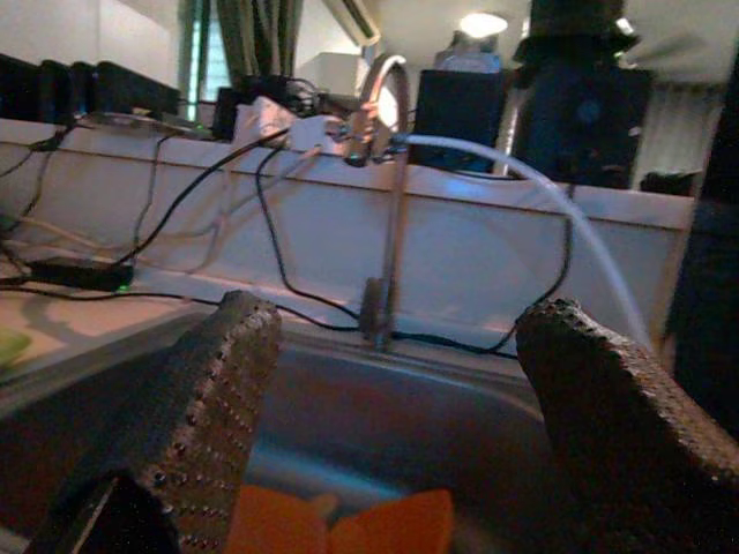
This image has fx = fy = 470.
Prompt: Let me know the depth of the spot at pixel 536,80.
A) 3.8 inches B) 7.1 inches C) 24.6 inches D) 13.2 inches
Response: C

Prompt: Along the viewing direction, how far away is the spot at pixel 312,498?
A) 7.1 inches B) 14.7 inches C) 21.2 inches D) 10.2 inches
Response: C

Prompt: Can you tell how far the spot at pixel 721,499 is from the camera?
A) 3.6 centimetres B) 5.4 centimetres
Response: B

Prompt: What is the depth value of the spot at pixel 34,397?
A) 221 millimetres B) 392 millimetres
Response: B

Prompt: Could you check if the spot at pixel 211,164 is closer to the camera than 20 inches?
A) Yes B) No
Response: B

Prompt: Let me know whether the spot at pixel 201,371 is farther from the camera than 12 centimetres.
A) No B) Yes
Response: A

